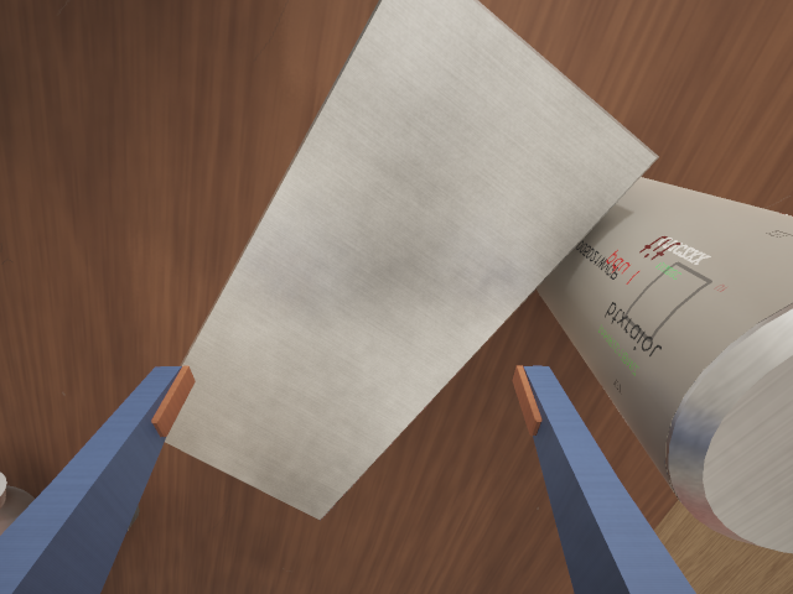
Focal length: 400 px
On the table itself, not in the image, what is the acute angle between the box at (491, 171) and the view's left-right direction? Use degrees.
55°
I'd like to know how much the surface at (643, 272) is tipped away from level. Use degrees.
90°
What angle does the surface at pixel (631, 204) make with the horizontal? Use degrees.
90°
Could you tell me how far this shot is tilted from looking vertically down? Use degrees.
24°
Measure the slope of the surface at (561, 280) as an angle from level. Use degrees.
90°
